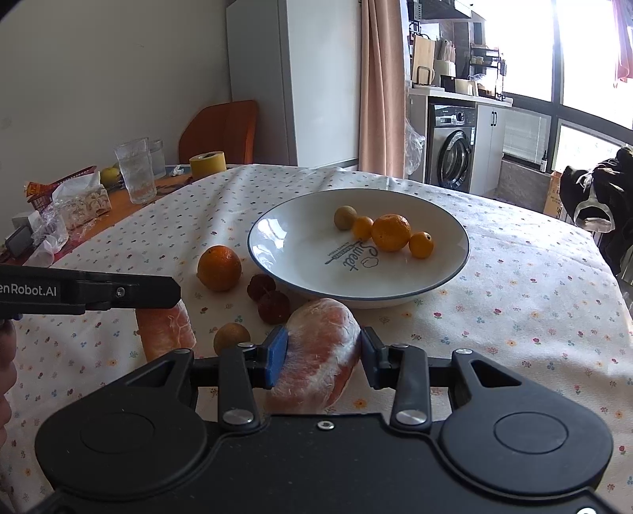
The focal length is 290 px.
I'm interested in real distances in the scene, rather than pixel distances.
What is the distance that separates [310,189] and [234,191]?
5.07 inches

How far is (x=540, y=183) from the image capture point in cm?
200.1

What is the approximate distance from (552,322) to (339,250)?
22.4cm

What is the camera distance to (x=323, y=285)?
259 mm

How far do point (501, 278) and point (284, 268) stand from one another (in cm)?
21.4

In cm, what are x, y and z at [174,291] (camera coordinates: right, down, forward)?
(-8.7, 1.7, 15.4)

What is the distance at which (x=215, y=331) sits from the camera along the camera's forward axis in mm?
221

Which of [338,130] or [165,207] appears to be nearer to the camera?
[165,207]

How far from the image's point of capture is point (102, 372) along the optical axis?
17.4 cm

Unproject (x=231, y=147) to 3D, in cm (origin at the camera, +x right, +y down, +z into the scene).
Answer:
(-38.7, -46.8, 111.1)

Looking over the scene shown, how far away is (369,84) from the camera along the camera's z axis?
42.97 inches

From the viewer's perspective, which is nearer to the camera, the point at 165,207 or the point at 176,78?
the point at 165,207

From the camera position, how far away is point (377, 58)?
3.347 feet

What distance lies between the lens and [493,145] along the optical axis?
204.1 centimetres

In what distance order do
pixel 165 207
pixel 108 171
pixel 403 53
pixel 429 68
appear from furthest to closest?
pixel 429 68 > pixel 403 53 > pixel 108 171 > pixel 165 207

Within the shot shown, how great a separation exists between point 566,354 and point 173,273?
0.381m

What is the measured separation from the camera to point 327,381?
11.0 centimetres
